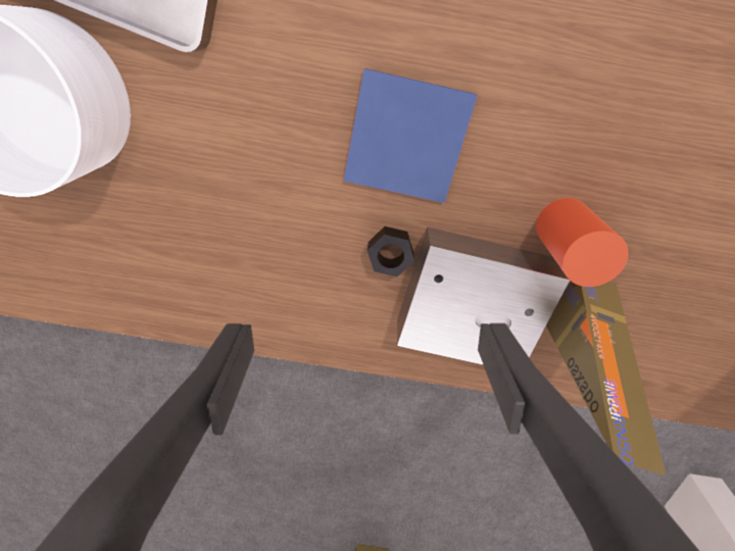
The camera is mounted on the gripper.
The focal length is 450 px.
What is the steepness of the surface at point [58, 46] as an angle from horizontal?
approximately 89°
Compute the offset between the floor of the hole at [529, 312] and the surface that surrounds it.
approximately 0.6 cm
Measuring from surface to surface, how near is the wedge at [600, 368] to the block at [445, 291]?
approximately 1.9 cm
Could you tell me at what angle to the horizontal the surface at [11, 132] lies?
approximately 1°
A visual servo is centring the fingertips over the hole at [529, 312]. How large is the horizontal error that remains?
approximately 18.9 cm
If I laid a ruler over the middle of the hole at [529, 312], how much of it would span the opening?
approximately 0.8 cm
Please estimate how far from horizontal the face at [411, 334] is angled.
approximately 0°
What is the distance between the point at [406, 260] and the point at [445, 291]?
approximately 4.5 cm
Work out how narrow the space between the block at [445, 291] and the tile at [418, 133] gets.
approximately 2.7 cm
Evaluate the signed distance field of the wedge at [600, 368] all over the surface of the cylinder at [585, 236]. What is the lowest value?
approximately 3.0 cm
